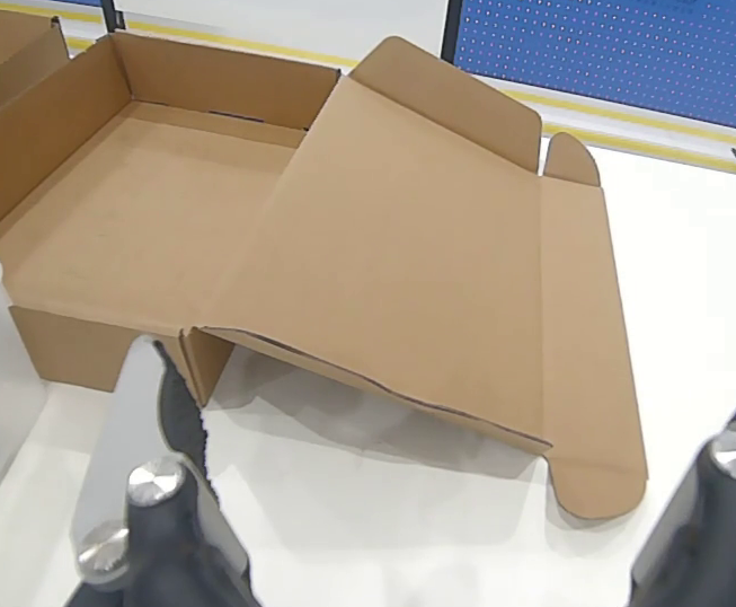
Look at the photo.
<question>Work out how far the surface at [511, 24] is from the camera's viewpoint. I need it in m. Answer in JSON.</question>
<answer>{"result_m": 2.212}</answer>
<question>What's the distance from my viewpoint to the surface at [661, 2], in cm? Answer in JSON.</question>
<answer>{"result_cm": 200.3}</answer>
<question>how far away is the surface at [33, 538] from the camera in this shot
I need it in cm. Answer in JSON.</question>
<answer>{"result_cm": 27.5}</answer>
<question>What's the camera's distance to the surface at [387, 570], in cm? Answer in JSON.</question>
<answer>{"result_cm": 26.6}</answer>
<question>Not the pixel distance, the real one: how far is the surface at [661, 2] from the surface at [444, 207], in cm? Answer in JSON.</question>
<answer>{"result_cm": 224.9}</answer>
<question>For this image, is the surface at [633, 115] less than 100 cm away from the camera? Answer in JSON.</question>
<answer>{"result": false}</answer>
